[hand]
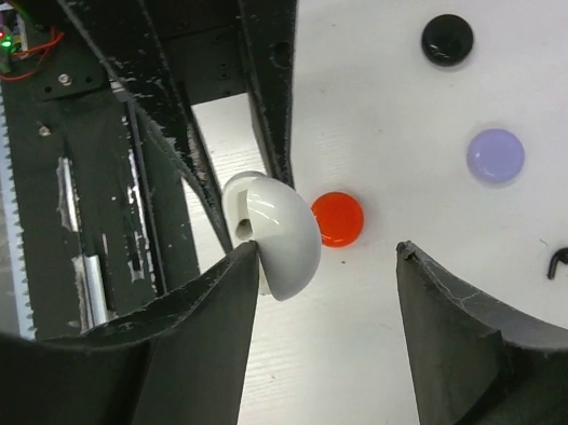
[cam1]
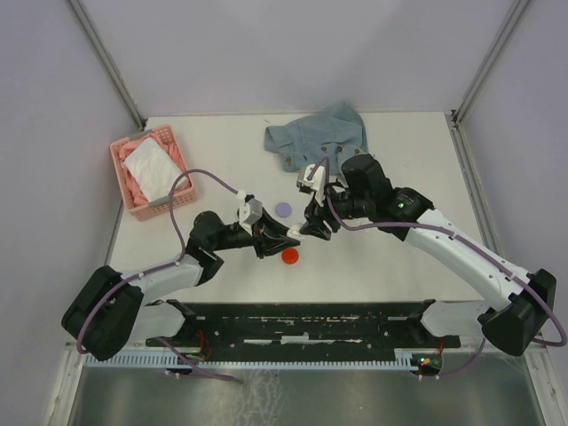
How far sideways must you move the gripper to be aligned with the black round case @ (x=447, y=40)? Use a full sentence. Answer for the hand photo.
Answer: The left-right offset of the black round case @ (x=447, y=40) with respect to the end effector is 107 millimetres to the right.
